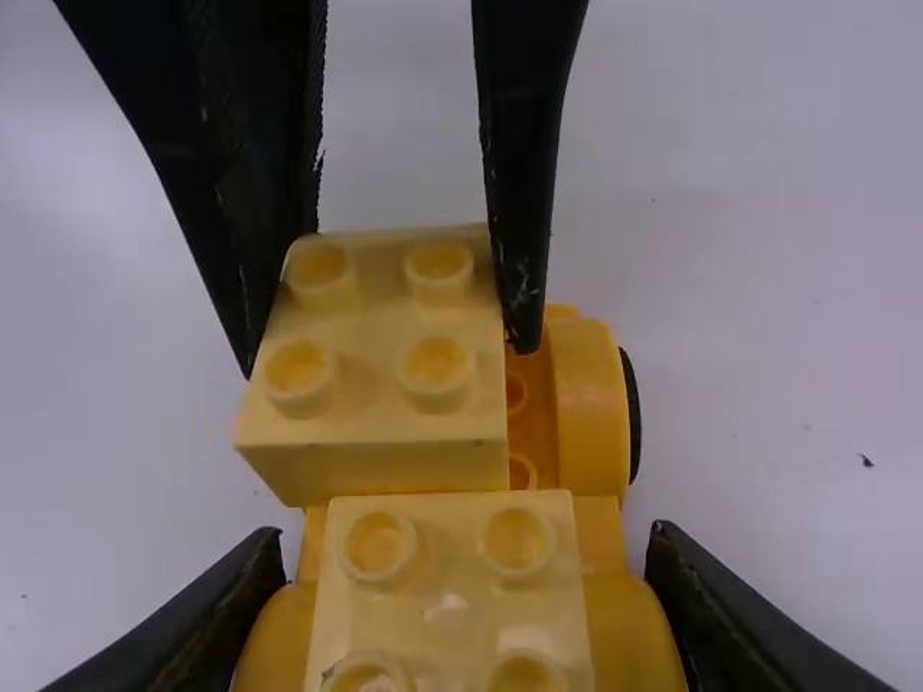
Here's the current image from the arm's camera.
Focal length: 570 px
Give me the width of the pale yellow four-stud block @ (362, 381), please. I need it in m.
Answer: It measures about 0.032 m.
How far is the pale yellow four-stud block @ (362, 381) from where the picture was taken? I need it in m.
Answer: Around 0.071 m.
